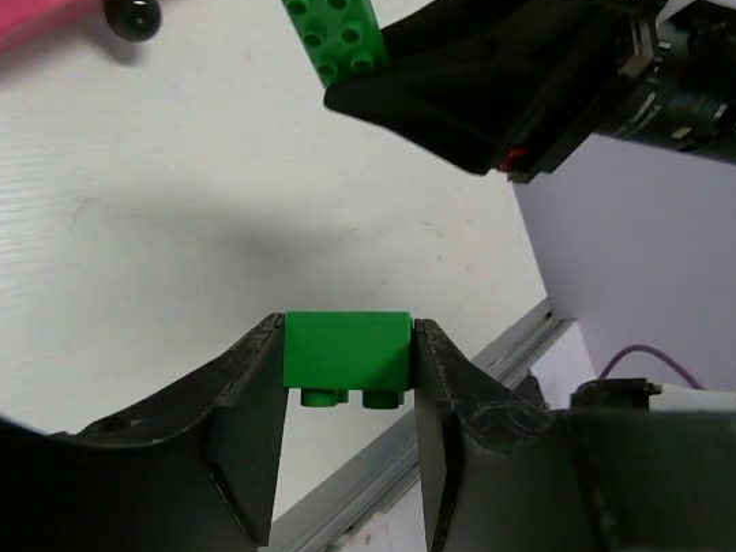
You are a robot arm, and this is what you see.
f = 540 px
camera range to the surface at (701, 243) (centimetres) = 65
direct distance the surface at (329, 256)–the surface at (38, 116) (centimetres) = 21
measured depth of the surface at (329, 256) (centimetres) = 41
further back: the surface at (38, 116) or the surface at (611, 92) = surface at (38, 116)
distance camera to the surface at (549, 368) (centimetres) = 66
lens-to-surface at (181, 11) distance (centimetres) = 35
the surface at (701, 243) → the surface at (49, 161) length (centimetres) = 69
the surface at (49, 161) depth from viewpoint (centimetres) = 27
